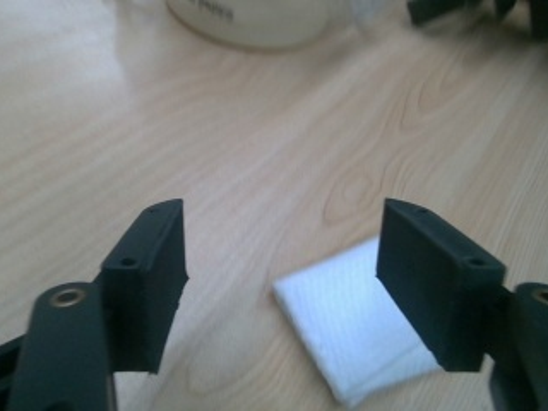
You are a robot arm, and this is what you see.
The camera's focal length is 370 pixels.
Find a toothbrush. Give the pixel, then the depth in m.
I don't see a toothbrush.
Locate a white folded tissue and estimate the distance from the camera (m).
(346,329), 0.17 m
